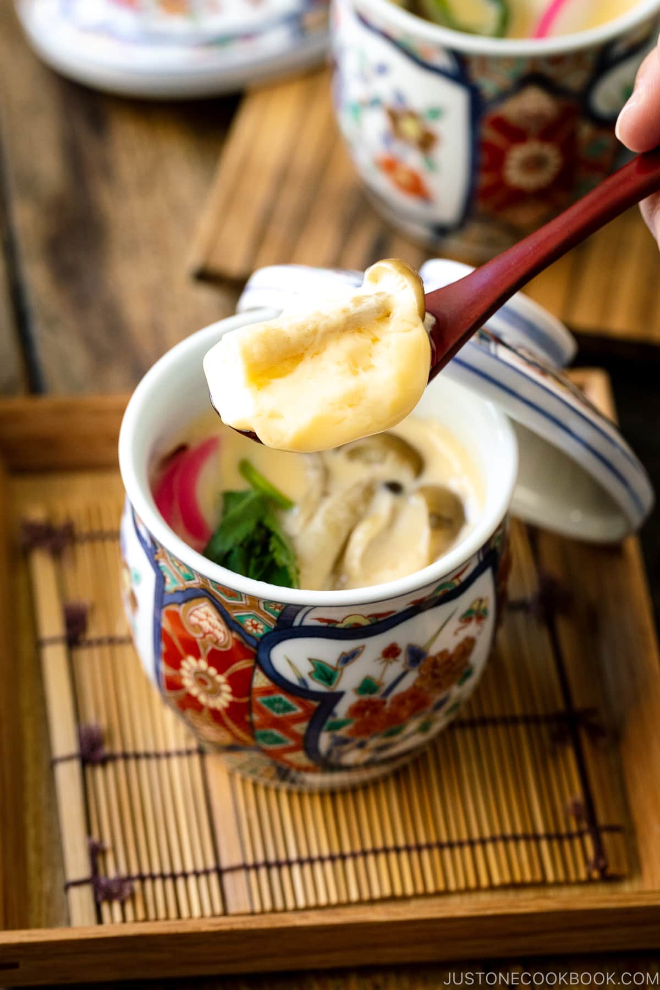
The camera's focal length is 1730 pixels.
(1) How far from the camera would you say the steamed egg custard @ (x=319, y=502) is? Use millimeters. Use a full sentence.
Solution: The image puts the steamed egg custard @ (x=319, y=502) at a depth of 364 millimeters.
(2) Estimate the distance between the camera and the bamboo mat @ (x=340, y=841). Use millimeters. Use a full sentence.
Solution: The camera is separated from the bamboo mat @ (x=340, y=841) by 373 millimeters.
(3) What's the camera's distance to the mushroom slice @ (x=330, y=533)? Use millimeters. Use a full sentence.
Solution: The image puts the mushroom slice @ (x=330, y=533) at a depth of 357 millimeters.
